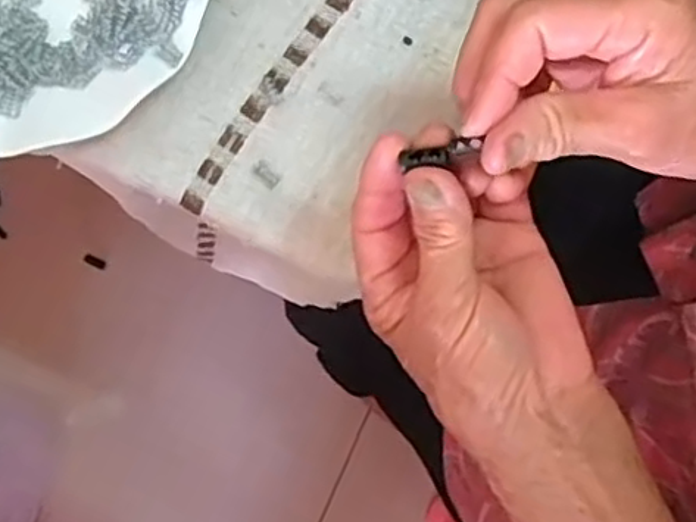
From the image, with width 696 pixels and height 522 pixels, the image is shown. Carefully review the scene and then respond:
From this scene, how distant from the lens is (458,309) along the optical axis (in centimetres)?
31.1

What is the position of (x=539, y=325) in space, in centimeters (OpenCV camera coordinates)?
(7.6, 2.5, 33.1)

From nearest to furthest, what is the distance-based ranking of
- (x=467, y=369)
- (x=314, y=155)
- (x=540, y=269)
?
(x=467, y=369) → (x=540, y=269) → (x=314, y=155)

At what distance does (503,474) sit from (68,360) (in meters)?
0.658

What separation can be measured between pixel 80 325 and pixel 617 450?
0.679 meters

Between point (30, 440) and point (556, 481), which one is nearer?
point (556, 481)

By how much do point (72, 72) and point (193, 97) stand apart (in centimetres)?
5.6

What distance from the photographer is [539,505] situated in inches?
12.83

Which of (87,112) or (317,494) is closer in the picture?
(87,112)

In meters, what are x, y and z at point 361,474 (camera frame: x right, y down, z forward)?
(0.014, 0.223, 0.888)

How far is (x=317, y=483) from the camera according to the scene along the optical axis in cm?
88.8

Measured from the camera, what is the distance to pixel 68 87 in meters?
0.378

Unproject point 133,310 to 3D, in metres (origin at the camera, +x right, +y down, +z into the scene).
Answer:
(-0.230, 0.053, 0.893)

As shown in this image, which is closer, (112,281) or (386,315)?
(386,315)

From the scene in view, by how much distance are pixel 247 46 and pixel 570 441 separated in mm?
231

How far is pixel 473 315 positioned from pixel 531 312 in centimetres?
3.5

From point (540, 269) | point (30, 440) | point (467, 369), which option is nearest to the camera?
point (467, 369)

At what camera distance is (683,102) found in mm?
282

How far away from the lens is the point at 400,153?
1.016 feet

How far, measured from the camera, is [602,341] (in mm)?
446

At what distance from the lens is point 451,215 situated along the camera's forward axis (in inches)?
12.06

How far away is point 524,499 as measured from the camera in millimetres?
328

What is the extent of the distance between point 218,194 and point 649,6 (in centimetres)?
20.7
